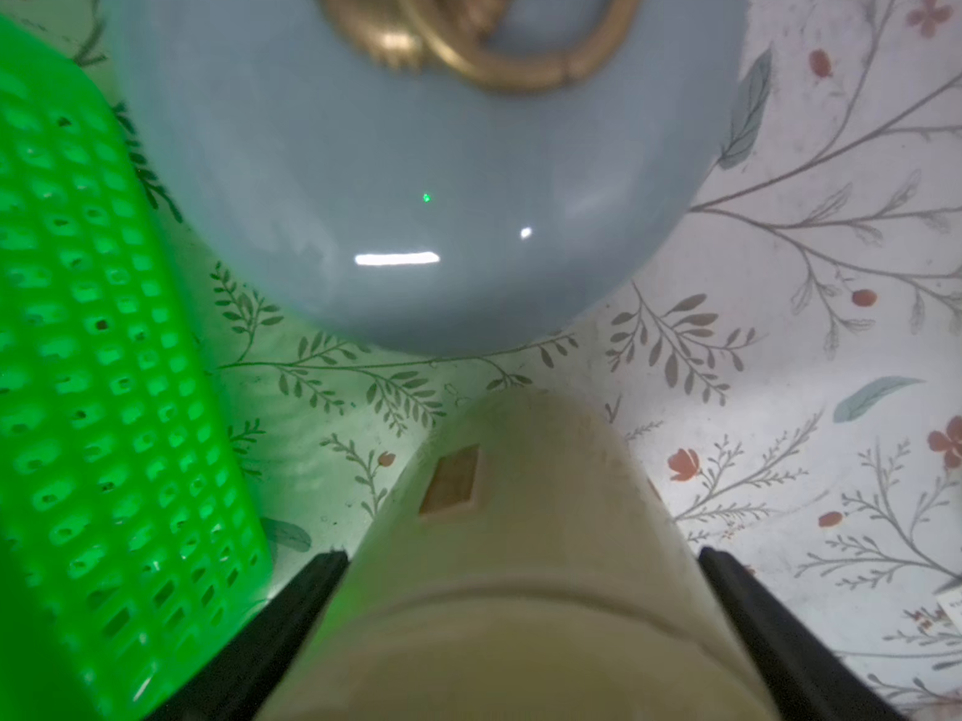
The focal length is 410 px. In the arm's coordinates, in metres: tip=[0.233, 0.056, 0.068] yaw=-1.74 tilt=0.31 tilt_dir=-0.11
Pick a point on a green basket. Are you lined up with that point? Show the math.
Green basket: pixel (84, 432)
Going straight down, the gripper lands at: (527, 463)
Gap right in the picture: about -0.100 m
Gap up in the picture: about 0.032 m
Picture right, in the arm's axes = (cos(yaw), sin(yaw)) = (cos(-1.74), sin(-1.74)) = (-0.168, -0.986)
Picture up, in the arm's axes = (-sin(yaw), cos(yaw)) = (0.986, -0.168)
Move = gap right * picture right + gap up * picture up = -0.100 * (-0.168, -0.986) + 0.032 * (0.986, -0.168) = (0.048, 0.093) m
Target = tip + move = (0.233, 0.056) + (0.048, 0.093) = (0.281, 0.149) m
Distance to move = sqrt(0.048^2 + 0.093^2) = 0.105 m
Lined up (within 0.02 m)? 0.105 >= 0.02, so no
